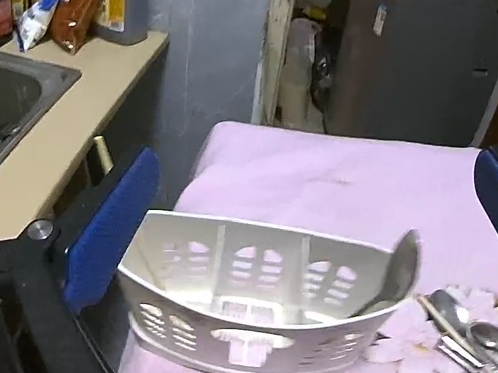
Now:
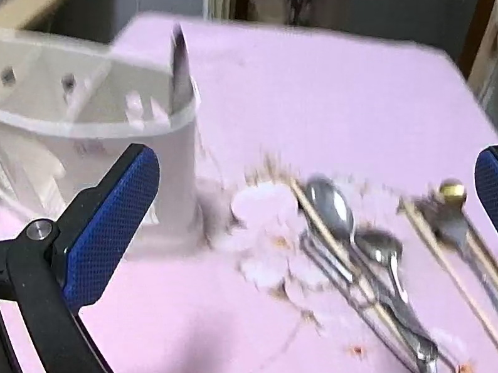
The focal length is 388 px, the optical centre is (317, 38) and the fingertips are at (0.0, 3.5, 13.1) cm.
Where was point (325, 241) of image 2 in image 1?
[455, 341]
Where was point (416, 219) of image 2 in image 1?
out of view
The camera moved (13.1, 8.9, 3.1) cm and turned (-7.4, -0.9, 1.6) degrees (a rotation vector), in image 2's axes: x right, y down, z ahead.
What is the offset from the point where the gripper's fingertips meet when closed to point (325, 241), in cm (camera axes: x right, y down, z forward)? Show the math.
Same point in image 1: (455, 341)
Lens distortion: too large to triangulate
Depth ≈ 26.0 cm
Right of the camera ≈ 0.6 cm
Down from the camera ≈ 15.1 cm
Offset = (right, down, depth) - fingertips = (0.6, 15.1, 26.0) - (0.0, 3.5, 13.1) = (0.6, 11.6, 12.9) cm
Between the fingers? no
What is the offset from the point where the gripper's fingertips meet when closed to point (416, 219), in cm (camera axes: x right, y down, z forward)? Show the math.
Same point in image 1: out of view, so can't triangulate
Depth ≈ 29.4 cm
Right of the camera ≈ 8.3 cm
Down from the camera ≈ 15.2 cm
Offset = (right, down, depth) - fingertips = (8.3, 15.2, 29.4) - (0.0, 3.5, 13.1) = (8.3, 11.7, 16.3) cm
Between the fingers? no
